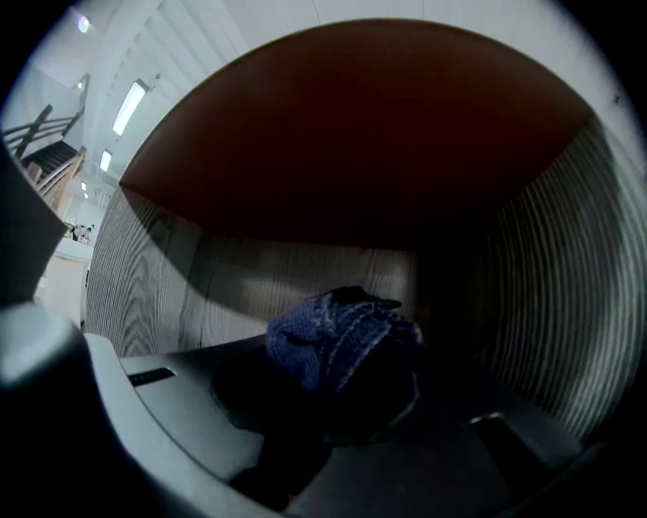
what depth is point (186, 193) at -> Around 8.2 centimeters
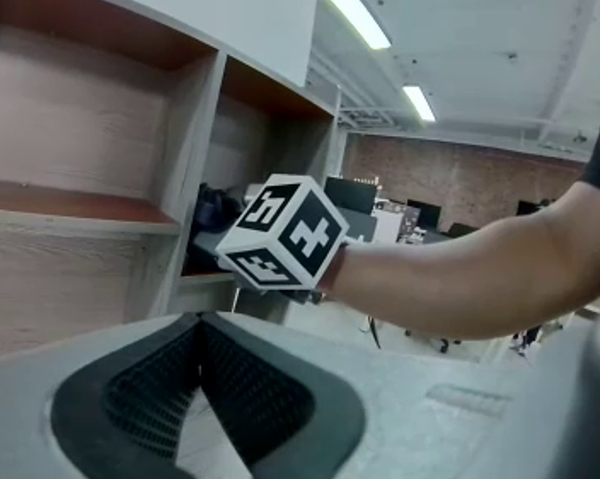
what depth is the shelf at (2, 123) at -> Around 14.6 centimeters
